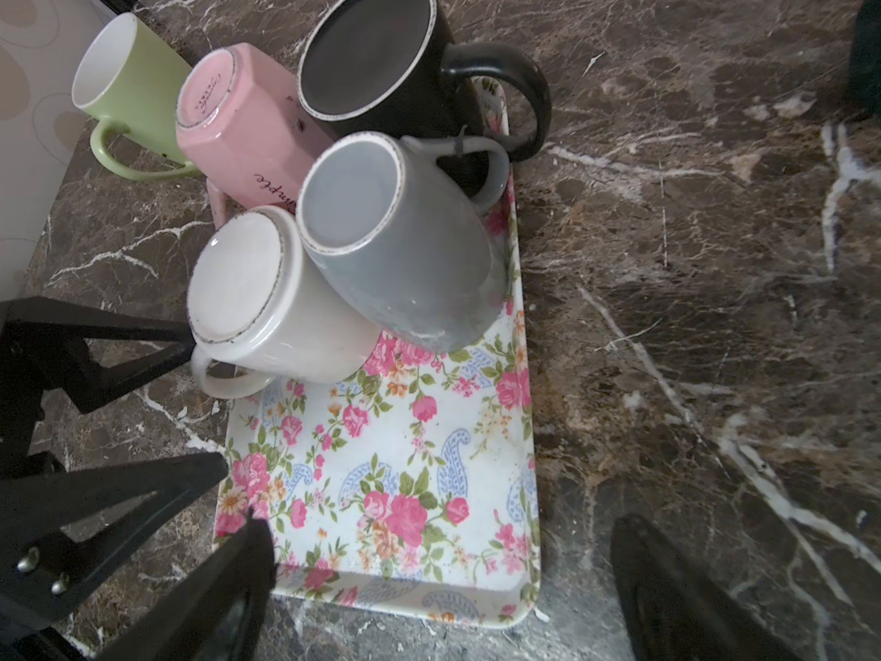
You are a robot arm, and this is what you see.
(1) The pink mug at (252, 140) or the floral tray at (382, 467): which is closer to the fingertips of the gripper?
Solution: the floral tray
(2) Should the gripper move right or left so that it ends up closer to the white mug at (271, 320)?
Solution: left
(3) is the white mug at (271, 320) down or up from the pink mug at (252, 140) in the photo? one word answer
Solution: down
